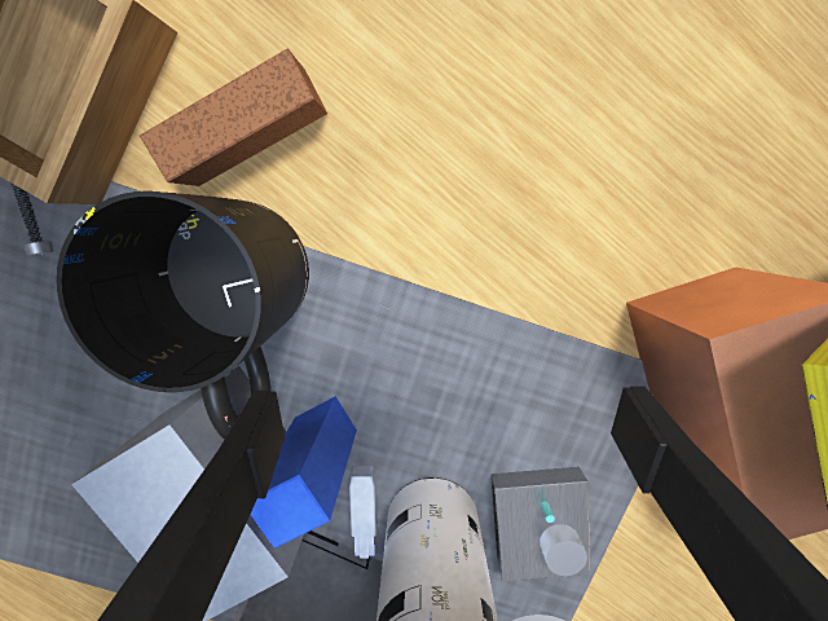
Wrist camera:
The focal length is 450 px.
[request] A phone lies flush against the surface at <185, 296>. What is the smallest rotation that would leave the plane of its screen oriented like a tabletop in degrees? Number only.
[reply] 1
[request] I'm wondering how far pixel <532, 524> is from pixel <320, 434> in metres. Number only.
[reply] 0.13
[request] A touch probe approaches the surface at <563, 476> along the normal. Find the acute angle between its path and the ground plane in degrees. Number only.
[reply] 1
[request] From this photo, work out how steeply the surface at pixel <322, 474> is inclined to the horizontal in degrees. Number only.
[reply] 90
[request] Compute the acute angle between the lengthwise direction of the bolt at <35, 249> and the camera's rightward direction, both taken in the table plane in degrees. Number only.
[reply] 81
